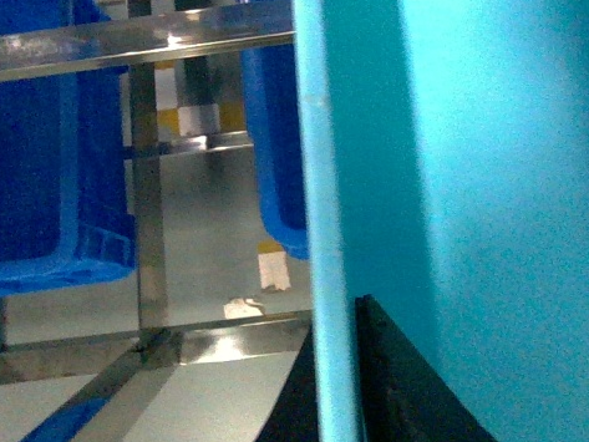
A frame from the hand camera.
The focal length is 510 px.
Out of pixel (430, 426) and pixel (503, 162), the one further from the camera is pixel (503, 162).
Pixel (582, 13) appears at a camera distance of 167 mm.
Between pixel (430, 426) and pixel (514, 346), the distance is 95 mm.
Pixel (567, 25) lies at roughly 166 mm from the camera.
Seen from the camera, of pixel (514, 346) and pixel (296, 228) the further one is pixel (296, 228).
